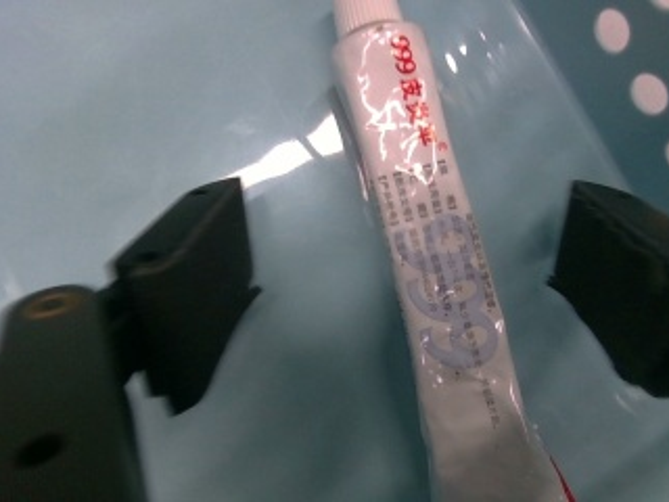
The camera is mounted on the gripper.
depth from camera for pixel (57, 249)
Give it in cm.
Depth: 11.1 centimetres.
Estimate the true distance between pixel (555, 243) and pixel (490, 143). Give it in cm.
Roughly 2.9 centimetres.
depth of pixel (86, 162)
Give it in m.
0.111 metres.
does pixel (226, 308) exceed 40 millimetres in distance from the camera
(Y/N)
Y.
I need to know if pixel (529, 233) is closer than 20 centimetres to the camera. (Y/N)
Y.
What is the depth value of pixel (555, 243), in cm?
I'd estimate 10.7 centimetres.
